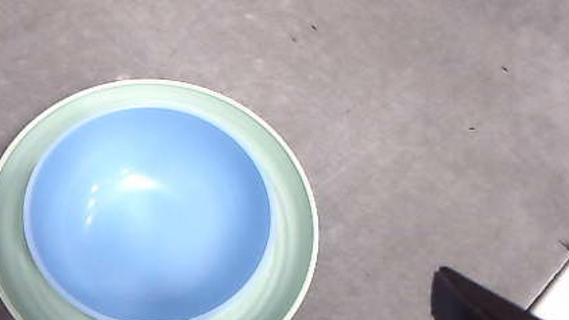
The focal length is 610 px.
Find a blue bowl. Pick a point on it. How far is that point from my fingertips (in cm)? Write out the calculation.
Where the fingertips would meet: at (214, 288), depth ≈ 12.3 cm
Blue bowl: at (147, 208), depth ≈ 39.1 cm
Ahead = object depth − fingertip depth = 39.1 − 12.3 = 26.8 cm
Right of the fingertips ≈ -4.1 cm
Down from the fingertips ≈ 1.3 cm
Total distance = √(ahead² + right² + down²) = √(26.8² + (-4.1)² + 1.3²) = 27.1 cm
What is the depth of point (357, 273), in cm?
39.8
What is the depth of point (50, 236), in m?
0.369
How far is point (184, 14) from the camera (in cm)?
50.0
